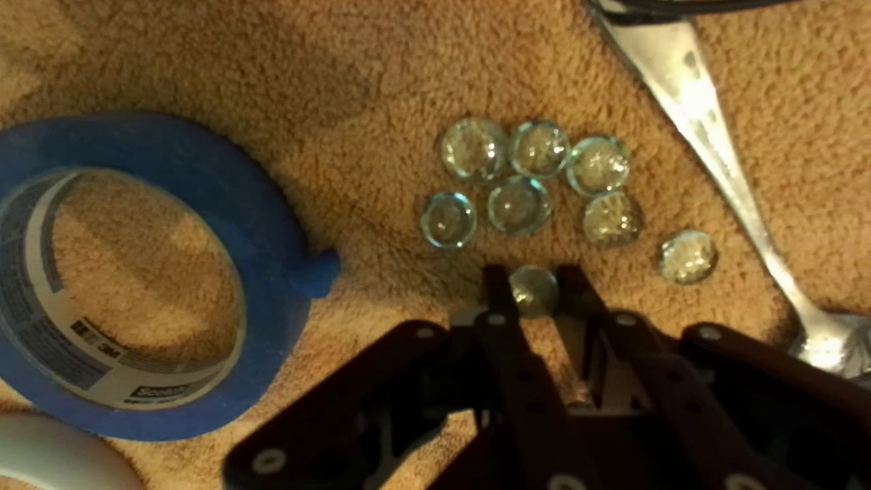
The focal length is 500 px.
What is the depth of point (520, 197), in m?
0.16
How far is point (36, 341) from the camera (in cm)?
16.3
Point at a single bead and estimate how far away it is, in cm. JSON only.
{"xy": [687, 257], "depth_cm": 16.3}
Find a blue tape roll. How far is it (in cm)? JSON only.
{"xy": [269, 218], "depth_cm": 14.8}
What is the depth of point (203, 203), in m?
0.14
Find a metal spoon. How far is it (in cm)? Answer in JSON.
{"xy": [714, 146], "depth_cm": 15.0}
